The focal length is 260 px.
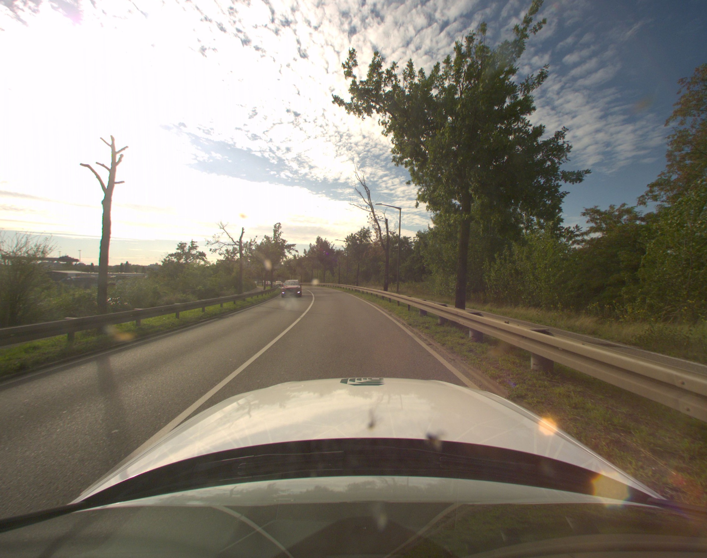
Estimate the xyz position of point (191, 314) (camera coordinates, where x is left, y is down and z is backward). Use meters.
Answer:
(7.38, 1.60, -11.67)

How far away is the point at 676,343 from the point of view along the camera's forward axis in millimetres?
5223

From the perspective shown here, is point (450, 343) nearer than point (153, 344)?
Yes

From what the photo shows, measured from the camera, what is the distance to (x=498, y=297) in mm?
16943

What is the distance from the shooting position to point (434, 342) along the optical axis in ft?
19.7

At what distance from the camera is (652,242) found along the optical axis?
1119cm

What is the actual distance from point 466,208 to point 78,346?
10.3 meters

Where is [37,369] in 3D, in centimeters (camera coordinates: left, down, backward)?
(573, 163, -472)

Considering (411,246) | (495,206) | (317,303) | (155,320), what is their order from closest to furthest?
(495,206), (155,320), (317,303), (411,246)

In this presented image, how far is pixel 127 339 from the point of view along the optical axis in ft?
22.8

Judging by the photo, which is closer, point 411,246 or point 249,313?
point 249,313

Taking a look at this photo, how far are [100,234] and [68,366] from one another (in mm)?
4016

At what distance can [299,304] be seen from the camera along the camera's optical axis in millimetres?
17872

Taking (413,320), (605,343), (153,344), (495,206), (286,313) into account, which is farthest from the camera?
(286,313)

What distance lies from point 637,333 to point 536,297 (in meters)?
8.40

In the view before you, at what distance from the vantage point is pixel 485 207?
805 cm

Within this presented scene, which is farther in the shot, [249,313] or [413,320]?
[249,313]

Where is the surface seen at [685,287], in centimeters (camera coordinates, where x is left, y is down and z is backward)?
(-1058, 32, -856)

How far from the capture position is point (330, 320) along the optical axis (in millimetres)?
10285

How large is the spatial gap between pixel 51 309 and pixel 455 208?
1460 centimetres

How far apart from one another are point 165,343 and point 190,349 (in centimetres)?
137

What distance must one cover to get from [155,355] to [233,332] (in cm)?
274

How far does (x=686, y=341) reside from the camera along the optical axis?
5094mm
